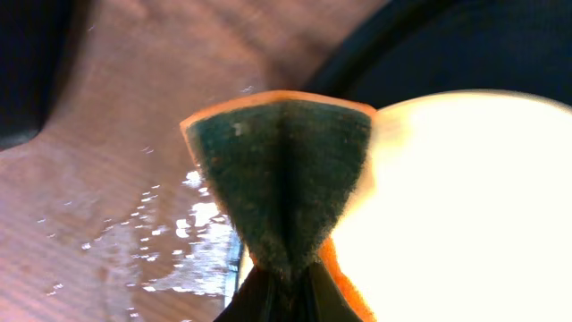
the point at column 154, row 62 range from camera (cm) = 13.7
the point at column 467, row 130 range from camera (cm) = 13.6
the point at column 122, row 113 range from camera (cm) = 14.2
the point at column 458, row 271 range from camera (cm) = 15.0
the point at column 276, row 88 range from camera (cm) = 13.8
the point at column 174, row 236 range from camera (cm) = 15.3
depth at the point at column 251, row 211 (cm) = 8.0
